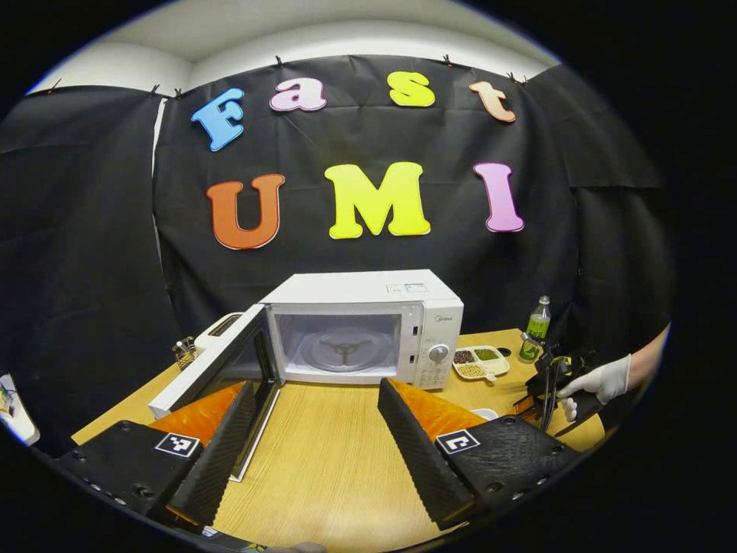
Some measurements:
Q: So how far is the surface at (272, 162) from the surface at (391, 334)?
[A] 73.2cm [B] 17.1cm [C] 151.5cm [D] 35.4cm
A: [A] 73.2cm
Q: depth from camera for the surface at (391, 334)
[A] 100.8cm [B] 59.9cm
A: [B] 59.9cm
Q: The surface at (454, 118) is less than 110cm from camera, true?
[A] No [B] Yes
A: [B] Yes
